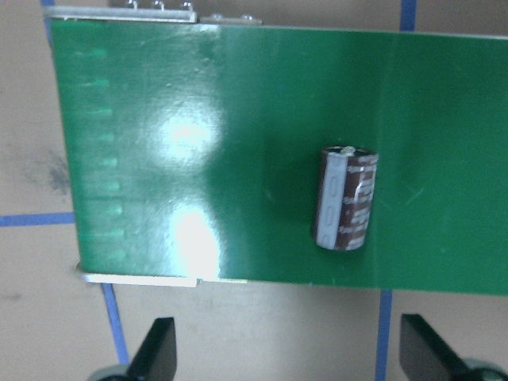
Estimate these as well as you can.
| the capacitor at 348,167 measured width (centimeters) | 2.9 |
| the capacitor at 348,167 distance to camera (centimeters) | 19.7 |
